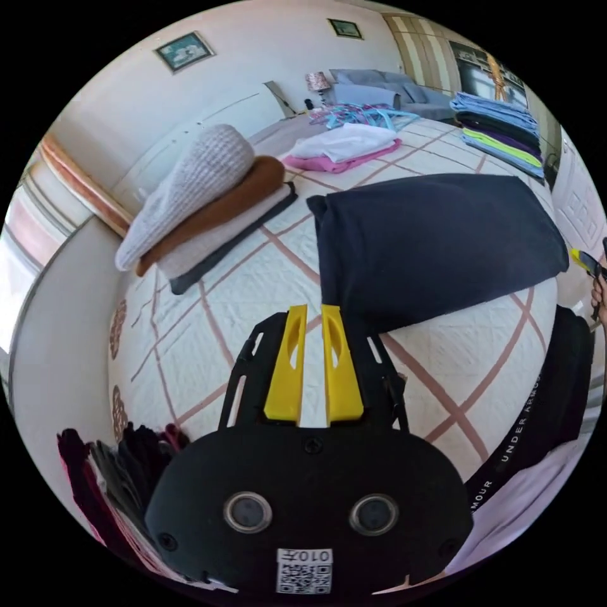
[request] Guess how far pixel (248, 242) is from the lens. Answer in a sentence.
[reply] It's roughly 44.1 centimeters from the lens.
[request] Checking: how far is pixel (190, 241) from my camera right now? Tell me briefly.
[reply] About 35.7 centimeters from the camera.
[request] How far does the camera sit from pixel (422, 372)? Answer in a sentence.
[reply] That's 20.8 centimeters.
[request] Measure how far pixel (391, 288) and pixel (248, 242) are from each other. Answer in a sentence.
[reply] It comes to 37.0 centimeters.
[request] what's the real distance pixel (422, 372) to pixel (190, 241)
Tell me briefly.
[reply] Straight line: 52.9 centimeters.
[request] Depth estimate for pixel (382, 306), please. Answer in a sentence.
[reply] I'd say 25.7 centimeters.
